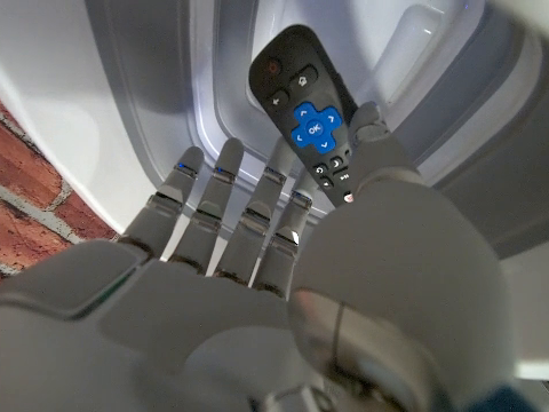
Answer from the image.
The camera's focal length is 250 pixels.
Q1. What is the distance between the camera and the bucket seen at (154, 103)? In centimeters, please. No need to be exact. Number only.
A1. 16

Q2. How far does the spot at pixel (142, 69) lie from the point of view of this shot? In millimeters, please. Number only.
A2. 139

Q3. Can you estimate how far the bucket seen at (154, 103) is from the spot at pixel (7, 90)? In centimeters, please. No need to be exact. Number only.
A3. 8

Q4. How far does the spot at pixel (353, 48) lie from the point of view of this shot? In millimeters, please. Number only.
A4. 218

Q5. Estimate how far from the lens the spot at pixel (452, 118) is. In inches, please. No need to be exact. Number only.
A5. 7

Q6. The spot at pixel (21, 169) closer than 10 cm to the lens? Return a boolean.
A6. False

